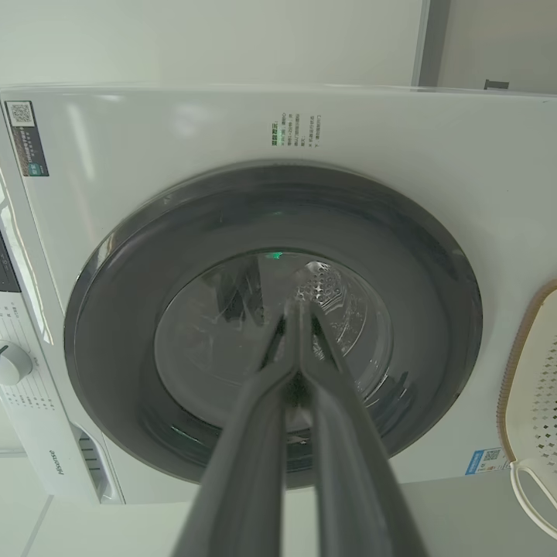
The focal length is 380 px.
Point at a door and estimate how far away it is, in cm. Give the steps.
Location: (115, 309)
Endpoints: (64, 343), (478, 290)
Apparent size = sqrt((478 - 64)^2 + (343 - 290)^2) = 417 px
Real size ≈ 43.4 cm
Depth = focal length * real size / apparent size = 380 * 43.4 / 417 = 39.5 cm
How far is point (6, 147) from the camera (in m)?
0.34
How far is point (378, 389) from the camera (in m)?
0.50
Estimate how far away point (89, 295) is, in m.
0.36
